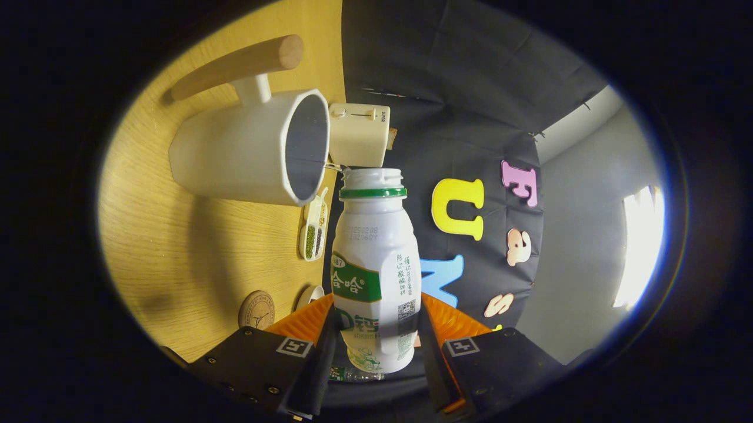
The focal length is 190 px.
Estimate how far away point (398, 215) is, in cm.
10.3
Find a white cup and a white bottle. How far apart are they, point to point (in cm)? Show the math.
White cup: pixel (249, 148), depth ≈ 7.1 cm
White bottle: pixel (375, 269), depth ≈ 9.4 cm
Difference in the image plane ≈ 9.0 cm
Depth difference = 9.4 - 7.1 = 2.3 cm
Total distance = √(difference in the image plane² + depth difference²) = √(9.0² + 2.3²) = 9.3 cm
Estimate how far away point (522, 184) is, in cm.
97.6
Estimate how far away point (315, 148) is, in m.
0.131
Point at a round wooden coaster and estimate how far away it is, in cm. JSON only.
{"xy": [257, 307], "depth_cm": 21.4}
